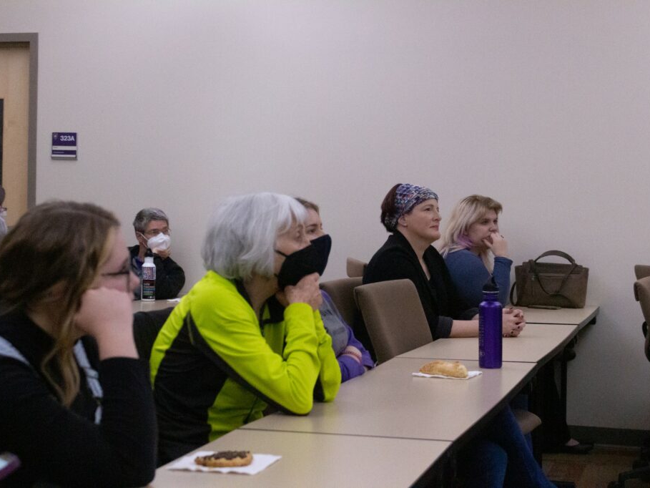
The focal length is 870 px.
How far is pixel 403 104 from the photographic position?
17.4 feet

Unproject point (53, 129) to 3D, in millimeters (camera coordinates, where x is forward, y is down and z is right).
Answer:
(5771, -762, -1804)

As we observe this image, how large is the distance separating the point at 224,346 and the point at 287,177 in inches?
137

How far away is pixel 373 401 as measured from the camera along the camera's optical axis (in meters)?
2.28

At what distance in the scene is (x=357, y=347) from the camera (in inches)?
122

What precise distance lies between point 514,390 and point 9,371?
1.59 meters

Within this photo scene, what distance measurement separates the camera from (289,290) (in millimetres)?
2226

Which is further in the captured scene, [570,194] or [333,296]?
[570,194]

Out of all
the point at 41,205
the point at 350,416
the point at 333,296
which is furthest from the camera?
the point at 333,296

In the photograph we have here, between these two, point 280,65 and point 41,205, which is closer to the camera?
point 41,205

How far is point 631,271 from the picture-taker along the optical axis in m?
4.98

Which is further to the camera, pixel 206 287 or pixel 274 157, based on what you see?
pixel 274 157

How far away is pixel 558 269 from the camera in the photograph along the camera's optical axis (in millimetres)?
4932

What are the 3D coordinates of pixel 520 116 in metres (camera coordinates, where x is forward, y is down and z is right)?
(5.14, -0.75, 1.15)

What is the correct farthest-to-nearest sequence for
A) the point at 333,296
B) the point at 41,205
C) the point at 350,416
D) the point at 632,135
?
the point at 632,135
the point at 333,296
the point at 350,416
the point at 41,205

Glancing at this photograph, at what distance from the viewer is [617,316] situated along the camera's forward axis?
5.04m

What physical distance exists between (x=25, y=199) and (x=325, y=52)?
223 centimetres

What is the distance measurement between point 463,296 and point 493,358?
4.97ft

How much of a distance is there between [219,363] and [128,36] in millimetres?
4107

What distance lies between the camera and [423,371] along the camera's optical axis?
8.76 ft

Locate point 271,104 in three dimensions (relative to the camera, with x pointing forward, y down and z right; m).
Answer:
(5.50, -0.88, -0.34)

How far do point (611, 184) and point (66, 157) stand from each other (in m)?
3.44

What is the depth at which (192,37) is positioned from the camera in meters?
5.61
